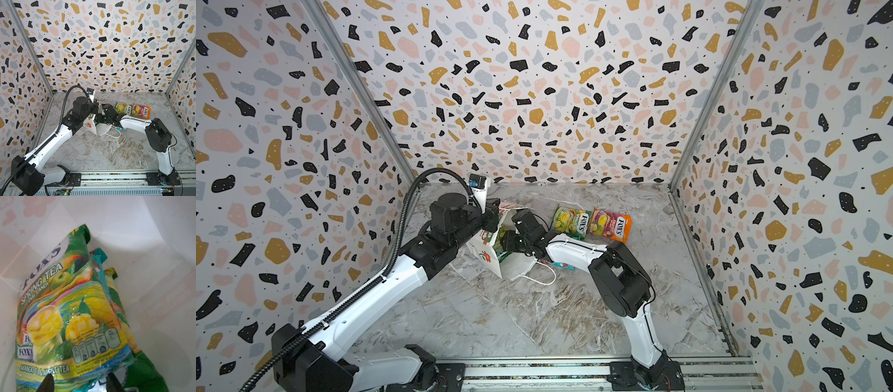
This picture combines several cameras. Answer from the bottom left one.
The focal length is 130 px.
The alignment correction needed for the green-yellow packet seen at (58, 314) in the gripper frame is 2 centimeters to the left and 2 centimeters up.
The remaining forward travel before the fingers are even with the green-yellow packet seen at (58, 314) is 5 centimeters.
